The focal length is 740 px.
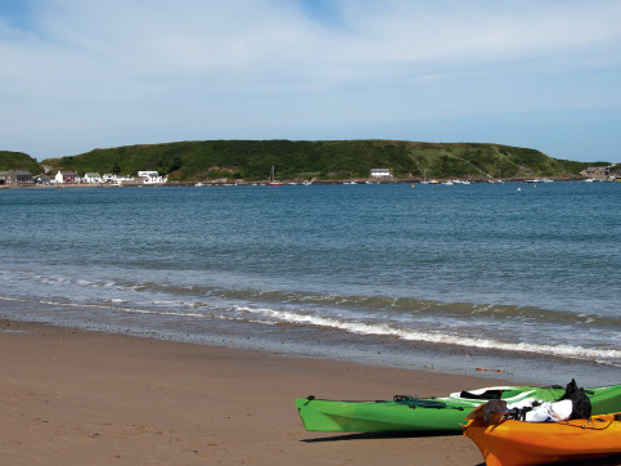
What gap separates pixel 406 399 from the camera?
341 inches

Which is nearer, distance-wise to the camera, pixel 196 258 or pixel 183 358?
pixel 183 358

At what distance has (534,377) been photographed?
455 inches

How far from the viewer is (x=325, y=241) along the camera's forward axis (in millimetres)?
38574

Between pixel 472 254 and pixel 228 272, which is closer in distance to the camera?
pixel 228 272

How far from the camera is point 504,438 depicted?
7.16 meters

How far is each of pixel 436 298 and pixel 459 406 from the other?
1106 centimetres

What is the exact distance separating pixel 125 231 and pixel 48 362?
1479 inches

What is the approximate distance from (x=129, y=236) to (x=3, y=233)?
30.3ft

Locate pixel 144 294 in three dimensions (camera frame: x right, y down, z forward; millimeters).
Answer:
(-4823, 1779, 21492)

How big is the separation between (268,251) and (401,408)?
977 inches

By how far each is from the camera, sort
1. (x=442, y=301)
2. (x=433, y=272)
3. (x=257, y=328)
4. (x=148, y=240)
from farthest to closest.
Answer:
(x=148, y=240)
(x=433, y=272)
(x=442, y=301)
(x=257, y=328)

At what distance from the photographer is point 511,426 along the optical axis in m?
7.21

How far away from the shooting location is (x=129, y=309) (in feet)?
61.4

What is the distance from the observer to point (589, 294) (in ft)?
65.4

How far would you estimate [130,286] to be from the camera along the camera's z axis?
23.1 m

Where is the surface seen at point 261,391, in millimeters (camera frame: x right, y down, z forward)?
(-692, 2256, 10501)

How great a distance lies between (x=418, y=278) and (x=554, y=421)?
52.4 ft

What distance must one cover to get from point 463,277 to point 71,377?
1512cm

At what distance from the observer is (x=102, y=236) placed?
1751 inches

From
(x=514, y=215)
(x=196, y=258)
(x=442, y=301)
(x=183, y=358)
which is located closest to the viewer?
(x=183, y=358)

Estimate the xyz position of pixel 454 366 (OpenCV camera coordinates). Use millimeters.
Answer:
(2432, 2246, 12435)
